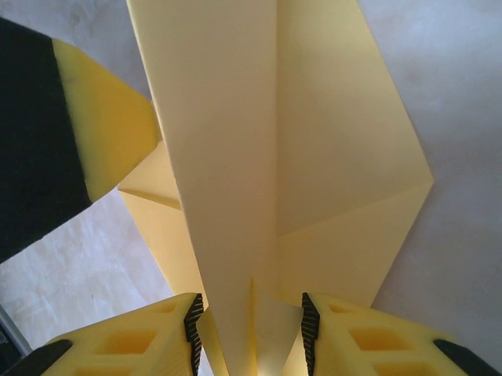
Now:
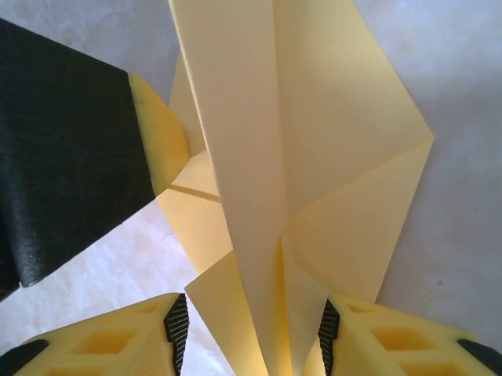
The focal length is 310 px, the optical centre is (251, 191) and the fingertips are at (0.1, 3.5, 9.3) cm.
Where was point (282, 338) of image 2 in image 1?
[253, 362]
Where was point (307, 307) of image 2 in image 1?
[278, 332]
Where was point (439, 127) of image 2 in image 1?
[440, 169]
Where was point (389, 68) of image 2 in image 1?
[396, 97]
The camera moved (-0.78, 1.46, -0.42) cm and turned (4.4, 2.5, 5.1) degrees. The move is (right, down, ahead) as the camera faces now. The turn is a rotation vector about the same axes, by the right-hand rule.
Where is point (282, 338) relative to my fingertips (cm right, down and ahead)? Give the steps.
Match in image 1: (253, 362)
Lens distortion: small
With the camera's turn undone = (253, 362) rotated by (-4.4, -2.5, -5.1) degrees = (256, 394)
Shift in y = 394 - 338 = 56 px
Pixels from centre = 394 - 191 = 203 px
Depth = (focal length · move down - pixels from centre · move ahead) / shift = (310 · 1.46 - 203 · (-0.42)) / 56 = (452.6 - (-85.26)) / 56 = 537.86 / 56 = 9.6 cm
Right of the camera = (x - centre x) · depth / focal length = (282 - 251) · 9.6 / 310 = 1.0 cm
Down from the camera = (y - centre y) · depth / focal length = (338 - 191) · 9.6 / 310 = 4.6 cm
From the fingertips = (right, down, depth) - fingertips = (1.0, 4.6, 9.6) - (0.1, 3.5, 9.3) = (0.9, 1.1, 0.3) cm
Between the fingers? maybe
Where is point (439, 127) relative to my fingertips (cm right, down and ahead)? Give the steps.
Match in image 1: (440, 169)
Lens distortion: small
With the camera's turn undone = (440, 169) rotated by (-4.4, -2.5, -5.1) degrees = (420, 177)
Shift in y = 177 - 127 = 50 px
Pixels from centre = 177 - 191 = -14 px
Depth = (focal length · move down - pixels from centre · move ahead) / shift = (310 · 1.46 - (-14) · (-0.42)) / 50 = (452.6 - 5.88) / 50 = 446.72 / 50 = 8.9 cm
Right of the camera = (x - centre x) · depth / focal length = (439 - 251) · 8.9 / 310 = 5.4 cm
Down from the camera = (y - centre y) · depth / focal length = (127 - 191) · 8.9 / 310 = -1.8 cm
From the fingertips = (right, down, depth) - fingertips = (5.4, -1.8, 8.9) - (0.1, 3.5, 9.3) = (5.3, -5.3, -0.4) cm
Between the fingers? no
